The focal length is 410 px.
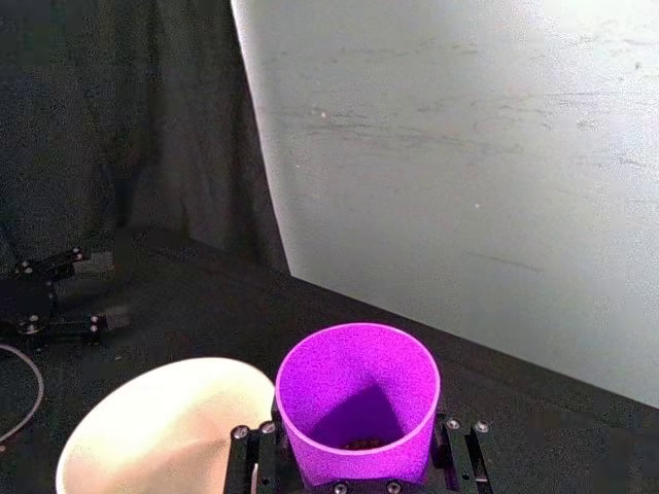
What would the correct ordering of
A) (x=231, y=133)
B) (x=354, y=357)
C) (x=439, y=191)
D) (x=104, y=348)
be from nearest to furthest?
(x=354, y=357), (x=104, y=348), (x=439, y=191), (x=231, y=133)

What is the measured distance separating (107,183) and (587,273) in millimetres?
876

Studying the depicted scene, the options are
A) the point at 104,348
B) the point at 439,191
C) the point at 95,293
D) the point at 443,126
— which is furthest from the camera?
the point at 439,191

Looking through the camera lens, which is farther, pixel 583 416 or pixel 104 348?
pixel 104 348

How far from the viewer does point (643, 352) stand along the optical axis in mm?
605

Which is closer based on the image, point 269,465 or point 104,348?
point 269,465

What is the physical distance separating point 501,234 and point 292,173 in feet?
1.566

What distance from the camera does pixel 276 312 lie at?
50.7cm

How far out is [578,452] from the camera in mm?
307

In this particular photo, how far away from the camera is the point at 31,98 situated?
688 millimetres

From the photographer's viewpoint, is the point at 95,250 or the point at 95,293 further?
the point at 95,250

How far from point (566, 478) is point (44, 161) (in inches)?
34.49

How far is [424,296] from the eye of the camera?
82.4 cm

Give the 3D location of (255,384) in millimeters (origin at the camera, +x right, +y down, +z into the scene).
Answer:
(-54, 101, 299)

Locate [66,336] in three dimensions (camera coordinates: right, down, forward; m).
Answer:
(-0.218, 0.074, 0.334)

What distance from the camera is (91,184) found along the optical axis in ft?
2.586

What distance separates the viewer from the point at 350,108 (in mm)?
769

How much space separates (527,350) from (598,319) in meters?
0.137

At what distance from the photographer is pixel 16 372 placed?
45.3 centimetres

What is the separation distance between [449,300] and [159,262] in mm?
534

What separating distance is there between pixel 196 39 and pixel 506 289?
2.504 feet

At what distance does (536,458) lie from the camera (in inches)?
12.06

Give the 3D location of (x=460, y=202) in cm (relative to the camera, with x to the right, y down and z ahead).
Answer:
(22.7, -7.8, 69.7)
